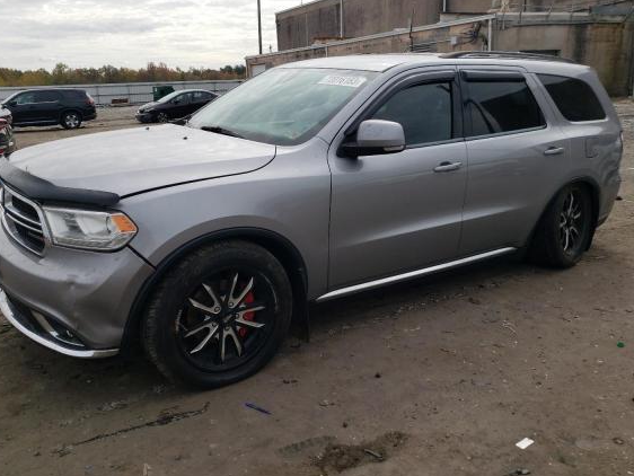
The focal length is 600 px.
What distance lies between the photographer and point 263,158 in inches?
129

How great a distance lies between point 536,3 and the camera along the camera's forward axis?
1439 inches

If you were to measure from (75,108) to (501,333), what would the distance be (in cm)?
2343

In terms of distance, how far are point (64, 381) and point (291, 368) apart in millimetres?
1247

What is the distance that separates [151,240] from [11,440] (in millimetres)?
1121

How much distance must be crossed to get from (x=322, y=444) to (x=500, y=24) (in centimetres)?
2422

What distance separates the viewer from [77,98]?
23913 millimetres

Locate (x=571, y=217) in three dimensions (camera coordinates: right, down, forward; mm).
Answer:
(2137, -176, 5042)

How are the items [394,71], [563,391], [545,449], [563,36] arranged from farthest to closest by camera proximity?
[563,36], [394,71], [563,391], [545,449]

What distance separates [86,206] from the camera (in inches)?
109

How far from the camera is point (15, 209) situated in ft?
10.6

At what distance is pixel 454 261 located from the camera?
4.25 meters

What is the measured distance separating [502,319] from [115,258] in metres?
2.63

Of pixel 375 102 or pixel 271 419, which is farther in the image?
pixel 375 102

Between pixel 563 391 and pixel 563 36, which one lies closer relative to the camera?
pixel 563 391

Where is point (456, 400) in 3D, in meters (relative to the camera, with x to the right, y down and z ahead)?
(0.72, 0.84, 3.11)

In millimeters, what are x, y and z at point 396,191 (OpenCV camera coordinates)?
(491, -290, 3696)

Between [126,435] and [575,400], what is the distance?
7.39 feet

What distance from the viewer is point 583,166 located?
4.87 metres

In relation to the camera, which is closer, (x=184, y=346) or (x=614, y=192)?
(x=184, y=346)

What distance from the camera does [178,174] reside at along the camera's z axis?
118 inches

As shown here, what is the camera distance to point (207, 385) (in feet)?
10.3

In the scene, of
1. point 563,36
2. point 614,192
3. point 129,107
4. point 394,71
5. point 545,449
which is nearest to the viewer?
point 545,449
